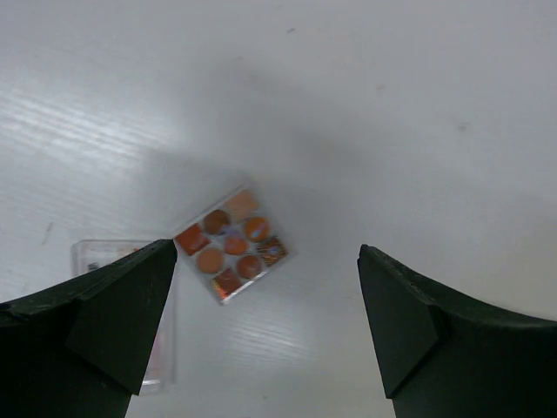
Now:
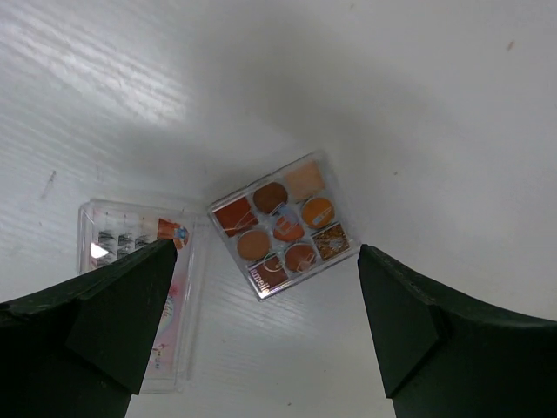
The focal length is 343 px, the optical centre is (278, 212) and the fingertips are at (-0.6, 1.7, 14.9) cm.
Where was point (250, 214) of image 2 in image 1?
[203, 236]
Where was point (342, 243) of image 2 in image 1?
[279, 251]
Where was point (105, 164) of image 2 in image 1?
[89, 212]
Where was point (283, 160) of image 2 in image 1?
[221, 192]
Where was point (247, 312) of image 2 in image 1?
[213, 316]
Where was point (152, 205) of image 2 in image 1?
[127, 238]
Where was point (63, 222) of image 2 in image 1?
[59, 260]
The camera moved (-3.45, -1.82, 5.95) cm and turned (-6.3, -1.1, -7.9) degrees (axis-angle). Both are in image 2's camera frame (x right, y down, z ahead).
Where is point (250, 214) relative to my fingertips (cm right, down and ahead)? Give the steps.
In image 1: (203, 236)
Lens distortion: small
Without the rotation = (203, 236) rotated by (6.3, 1.1, 7.9) degrees = (210, 188)
Disparity in x = 210 - 250 = -40 px
Pixels from centre = 210 - 278 = -68 px
Depth = (focal length * move right - pixels from centre * move ahead) / disparity = (343 * (-3.45) - (-68) * 5.95) / (-40) = (-1183.35 - (-404.6)) / (-40) = -778.75 / (-40) = 19.5 cm
Right of the camera = (x - centre x) * depth / focal length = (250 - 278) * 19.5 / 343 = -1.6 cm
Down from the camera = (y - centre y) * depth / focal length = (214 - 212) * 19.5 / 343 = 0.1 cm
Offset = (right, down, depth) - fingertips = (-1.6, 0.1, 19.5) - (-0.6, 1.7, 14.9) = (-1.0, -1.6, 4.6) cm
Is that point where the fingertips would close? no
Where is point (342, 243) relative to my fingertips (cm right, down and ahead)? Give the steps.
In image 1: (279, 251)
Lens distortion: small
Without the rotation = (279, 251) rotated by (6.3, 1.1, 7.9) degrees = (283, 213)
Disparity in x = 283 - 342 = -59 px
Pixels from centre = 283 - 278 = 5 px
Depth = (focal length * move right - pixels from centre * move ahead) / disparity = (343 * (-3.45) - 5 * 5.95) / (-59) = (-1183.35 - 29.75) / (-59) = -1213.1 / (-59) = 20.6 cm
Right of the camera = (x - centre x) * depth / focal length = (342 - 278) * 20.6 / 343 = 3.8 cm
Down from the camera = (y - centre y) * depth / focal length = (243 - 212) * 20.6 / 343 = 1.9 cm
Offset = (right, down, depth) - fingertips = (3.8, 1.9, 20.6) - (-0.6, 1.7, 14.9) = (4.4, 0.2, 5.7) cm
Is that point where the fingertips would close? no
